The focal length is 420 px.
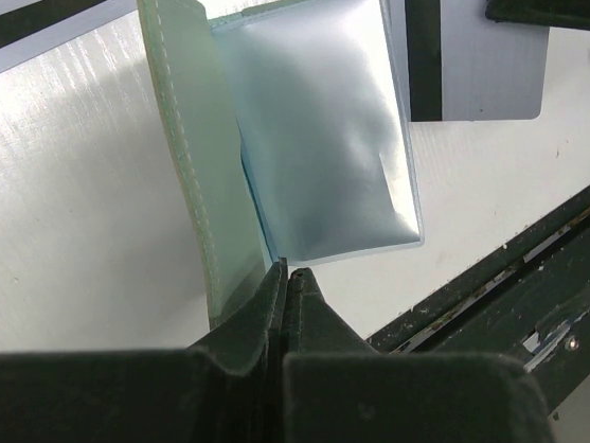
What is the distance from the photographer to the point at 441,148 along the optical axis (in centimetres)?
21.5

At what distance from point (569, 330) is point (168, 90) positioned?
1.075ft

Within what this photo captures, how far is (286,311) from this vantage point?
10.0 cm

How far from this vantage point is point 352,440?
3.0 cm

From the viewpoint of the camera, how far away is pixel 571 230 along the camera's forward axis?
293 mm

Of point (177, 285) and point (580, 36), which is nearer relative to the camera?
point (177, 285)

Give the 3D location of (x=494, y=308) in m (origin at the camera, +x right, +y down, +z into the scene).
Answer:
(0.129, 0.056, 0.261)

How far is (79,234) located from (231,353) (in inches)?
3.86

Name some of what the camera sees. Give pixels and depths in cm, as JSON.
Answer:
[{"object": "open card holder", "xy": [323, 134], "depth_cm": 15.5}, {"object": "black-striped credit card", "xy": [481, 50], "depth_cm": 14.4}]

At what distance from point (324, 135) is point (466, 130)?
0.349 ft

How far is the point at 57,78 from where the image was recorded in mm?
137

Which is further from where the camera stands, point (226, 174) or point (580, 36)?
point (580, 36)

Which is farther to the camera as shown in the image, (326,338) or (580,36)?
(580,36)

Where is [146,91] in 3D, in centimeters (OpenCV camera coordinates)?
(-5.2, -4.6, 14.9)

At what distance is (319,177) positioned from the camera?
0.16 meters

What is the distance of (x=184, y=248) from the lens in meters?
0.16

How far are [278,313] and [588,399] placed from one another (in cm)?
36.1

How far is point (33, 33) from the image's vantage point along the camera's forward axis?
132mm
